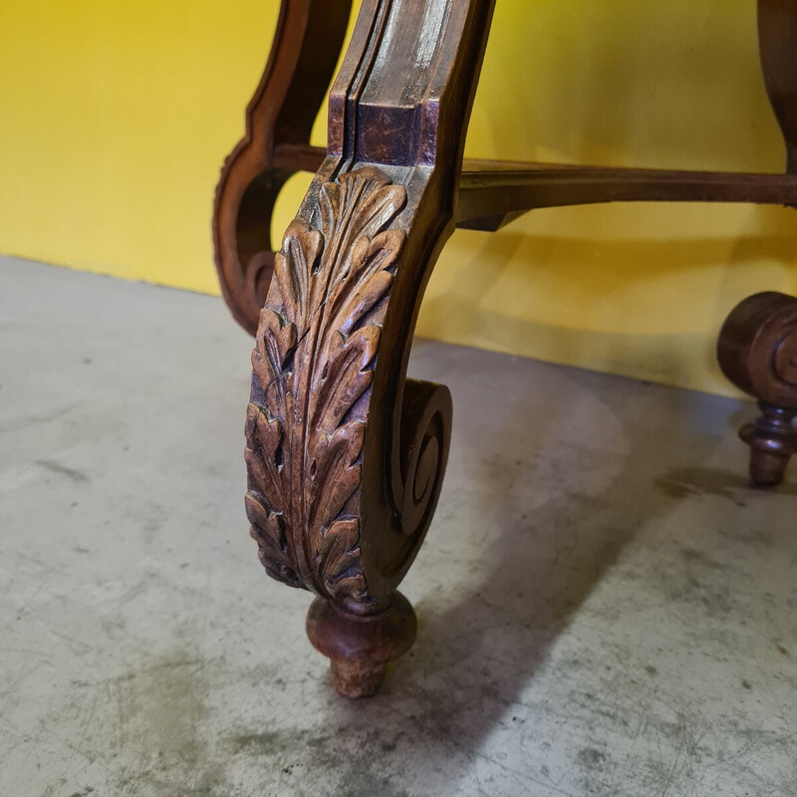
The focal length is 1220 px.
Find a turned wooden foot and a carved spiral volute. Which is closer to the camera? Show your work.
Turned wooden foot: at (361, 641), depth ≈ 68.8 cm
Carved spiral volute: at (336, 408), depth ≈ 60.6 cm
Compare the depths: 60.6 < 68.8
Closer: carved spiral volute
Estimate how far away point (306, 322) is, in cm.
61.5
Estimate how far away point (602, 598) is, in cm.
84.3
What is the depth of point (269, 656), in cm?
76.2
